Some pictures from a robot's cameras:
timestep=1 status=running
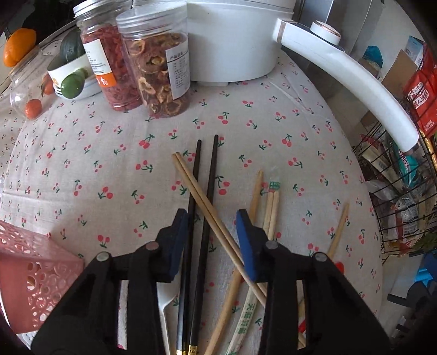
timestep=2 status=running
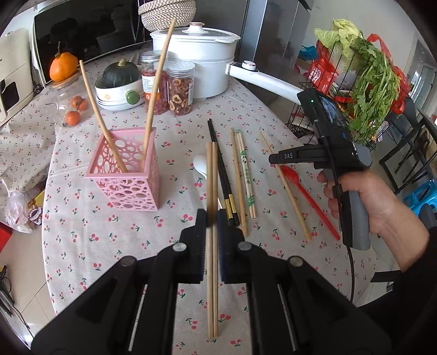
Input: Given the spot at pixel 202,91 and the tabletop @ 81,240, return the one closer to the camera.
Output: tabletop @ 81,240
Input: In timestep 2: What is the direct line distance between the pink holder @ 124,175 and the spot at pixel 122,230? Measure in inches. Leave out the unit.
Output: 4.2
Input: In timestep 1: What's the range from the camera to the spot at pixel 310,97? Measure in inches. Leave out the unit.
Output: 8.2
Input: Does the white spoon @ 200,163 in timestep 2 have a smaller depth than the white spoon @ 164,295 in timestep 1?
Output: no
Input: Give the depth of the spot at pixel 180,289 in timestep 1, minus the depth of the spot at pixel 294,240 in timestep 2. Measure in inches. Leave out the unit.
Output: -4.8
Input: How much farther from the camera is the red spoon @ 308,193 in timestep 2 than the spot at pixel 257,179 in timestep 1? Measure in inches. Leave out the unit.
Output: 5.2
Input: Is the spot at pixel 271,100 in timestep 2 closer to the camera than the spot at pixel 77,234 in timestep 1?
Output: no
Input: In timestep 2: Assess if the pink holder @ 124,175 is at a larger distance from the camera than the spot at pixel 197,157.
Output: no
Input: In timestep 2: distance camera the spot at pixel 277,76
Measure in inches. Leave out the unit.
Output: 33.4
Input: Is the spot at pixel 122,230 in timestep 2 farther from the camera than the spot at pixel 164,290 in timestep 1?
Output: yes
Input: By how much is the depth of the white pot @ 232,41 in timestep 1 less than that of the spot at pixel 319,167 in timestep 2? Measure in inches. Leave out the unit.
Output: 1.5
